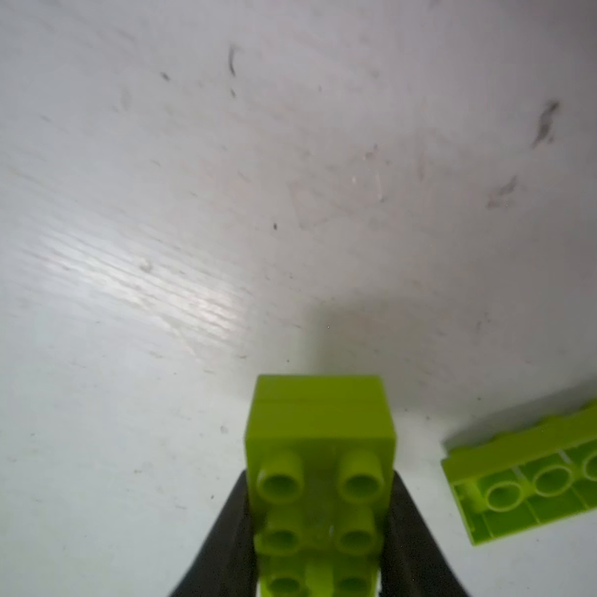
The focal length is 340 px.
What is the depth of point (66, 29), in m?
0.07
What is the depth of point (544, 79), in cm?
8.1
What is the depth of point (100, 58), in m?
0.08
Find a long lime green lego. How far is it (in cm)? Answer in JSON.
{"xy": [549, 471], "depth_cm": 11.1}
